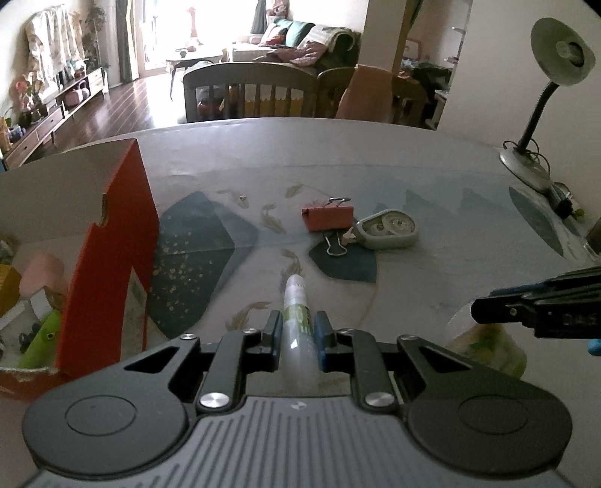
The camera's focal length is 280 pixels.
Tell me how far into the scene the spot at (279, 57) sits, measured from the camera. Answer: about 164.4 cm
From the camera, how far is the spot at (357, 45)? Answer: about 159.3 cm
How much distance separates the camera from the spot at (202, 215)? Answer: about 30.6 cm
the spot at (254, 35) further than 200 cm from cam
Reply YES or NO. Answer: YES
